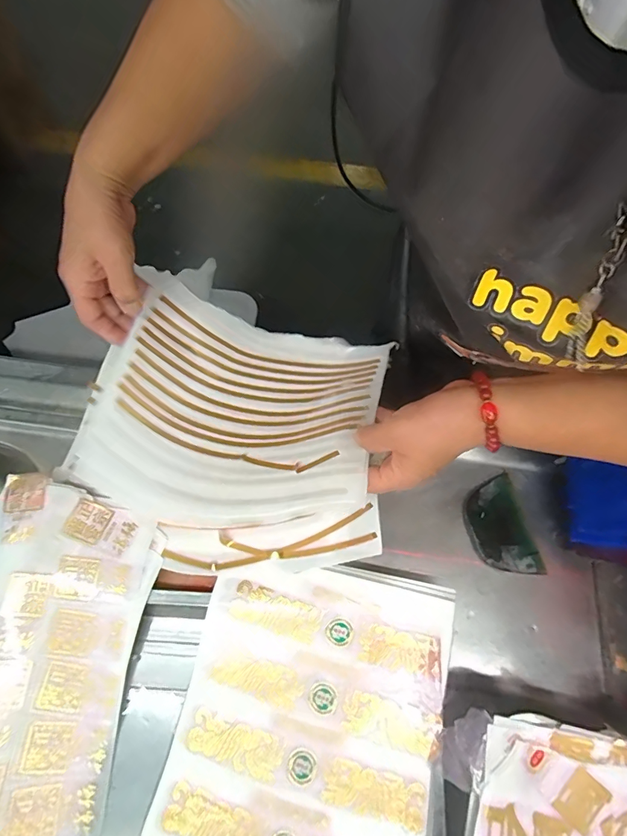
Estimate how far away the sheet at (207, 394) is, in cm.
39.3
